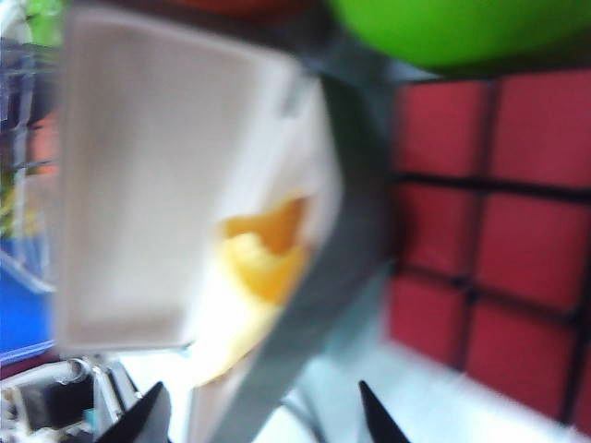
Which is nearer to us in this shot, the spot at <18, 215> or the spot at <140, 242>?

spot at <140, 242>

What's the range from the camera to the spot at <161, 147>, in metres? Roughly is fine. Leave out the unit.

0.14

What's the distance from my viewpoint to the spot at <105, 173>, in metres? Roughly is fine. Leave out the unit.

0.13

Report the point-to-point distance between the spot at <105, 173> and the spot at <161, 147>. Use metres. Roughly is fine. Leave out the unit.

0.02

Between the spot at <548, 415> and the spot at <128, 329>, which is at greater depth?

spot at <128, 329>

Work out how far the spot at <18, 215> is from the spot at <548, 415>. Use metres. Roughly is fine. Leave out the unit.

0.36

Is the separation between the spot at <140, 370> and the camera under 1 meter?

Yes

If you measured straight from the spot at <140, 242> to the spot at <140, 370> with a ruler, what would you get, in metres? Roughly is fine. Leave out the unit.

0.36

